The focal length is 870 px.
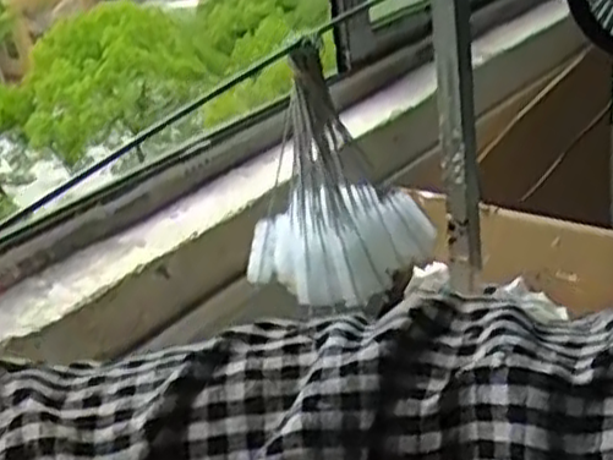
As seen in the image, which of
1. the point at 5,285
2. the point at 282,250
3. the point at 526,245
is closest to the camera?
the point at 282,250

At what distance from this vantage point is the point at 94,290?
2.536 ft

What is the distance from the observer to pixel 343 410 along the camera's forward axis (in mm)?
244

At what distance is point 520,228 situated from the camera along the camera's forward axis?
3.047 ft

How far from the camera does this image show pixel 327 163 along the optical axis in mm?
637

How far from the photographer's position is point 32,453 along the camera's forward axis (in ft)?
0.826

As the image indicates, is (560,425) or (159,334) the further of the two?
(159,334)

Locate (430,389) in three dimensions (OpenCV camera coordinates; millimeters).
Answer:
(36, 46, 253)

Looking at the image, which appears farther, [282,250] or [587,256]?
[587,256]

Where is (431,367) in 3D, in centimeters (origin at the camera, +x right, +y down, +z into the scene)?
(3.7, 4.1, 25.9)

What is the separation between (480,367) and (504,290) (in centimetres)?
66.3

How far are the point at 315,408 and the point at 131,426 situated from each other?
0.055 meters

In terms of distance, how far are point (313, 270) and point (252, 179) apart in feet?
0.943

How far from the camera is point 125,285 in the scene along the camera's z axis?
788 millimetres

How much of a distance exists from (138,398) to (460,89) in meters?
0.567

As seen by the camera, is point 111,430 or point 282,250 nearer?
point 111,430

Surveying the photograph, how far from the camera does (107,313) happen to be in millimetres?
781

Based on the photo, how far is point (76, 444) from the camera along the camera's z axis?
25.1cm

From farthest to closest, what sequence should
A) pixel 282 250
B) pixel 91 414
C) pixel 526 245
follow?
pixel 526 245 > pixel 282 250 > pixel 91 414

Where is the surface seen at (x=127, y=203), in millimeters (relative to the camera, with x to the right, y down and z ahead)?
(-179, -26, 871)

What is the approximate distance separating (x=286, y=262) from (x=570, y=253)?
380mm

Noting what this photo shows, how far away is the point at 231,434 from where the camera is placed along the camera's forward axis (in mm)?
254

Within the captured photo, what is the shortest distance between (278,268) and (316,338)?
407 mm
